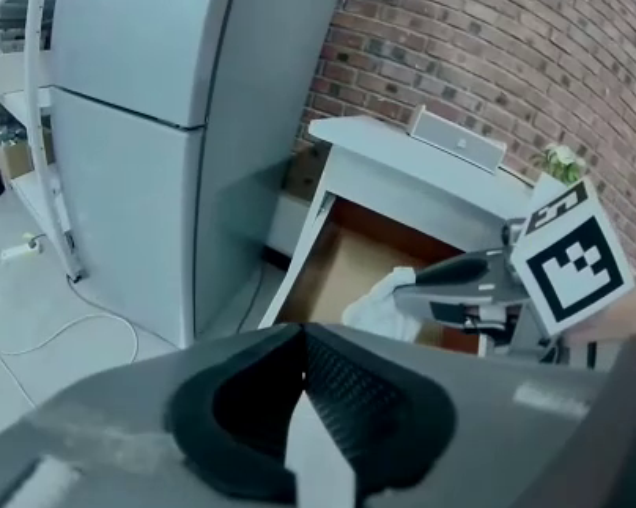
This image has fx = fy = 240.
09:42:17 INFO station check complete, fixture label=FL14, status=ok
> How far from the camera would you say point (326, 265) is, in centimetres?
43 centimetres
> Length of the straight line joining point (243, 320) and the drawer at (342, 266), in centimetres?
54 centimetres
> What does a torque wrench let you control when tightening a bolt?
How much torque is applied
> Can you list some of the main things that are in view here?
Fridge, white cabinet, brick wall, gripper, flowers
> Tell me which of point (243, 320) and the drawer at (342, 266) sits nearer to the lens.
the drawer at (342, 266)
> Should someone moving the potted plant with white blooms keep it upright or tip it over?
Upright
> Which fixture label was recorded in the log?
The fixture label recorded was FL14.
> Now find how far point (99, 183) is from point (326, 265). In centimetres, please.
49 centimetres
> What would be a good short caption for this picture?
Gripper reaching into an open drawer
